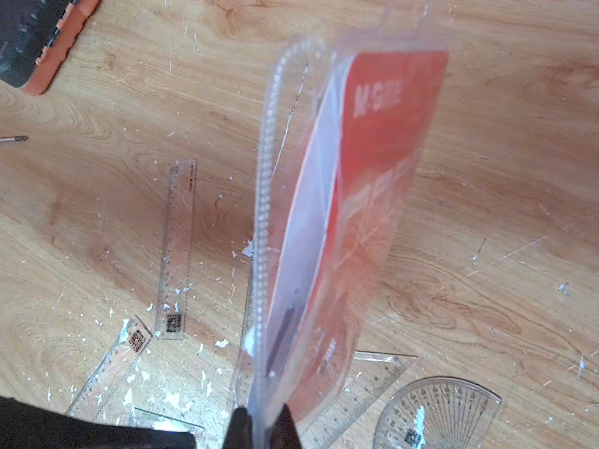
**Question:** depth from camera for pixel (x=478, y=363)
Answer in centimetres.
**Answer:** I'd estimate 25.9cm.

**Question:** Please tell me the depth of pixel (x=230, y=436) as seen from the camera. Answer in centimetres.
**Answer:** 8.3cm.

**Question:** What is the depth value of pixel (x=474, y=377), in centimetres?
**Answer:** Maybe 25.7cm.

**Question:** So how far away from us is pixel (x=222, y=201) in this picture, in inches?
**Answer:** It's about 13.3in away.

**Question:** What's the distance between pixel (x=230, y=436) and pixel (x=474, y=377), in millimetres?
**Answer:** Just about 223mm.

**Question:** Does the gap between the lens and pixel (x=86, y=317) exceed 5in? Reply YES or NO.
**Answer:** YES

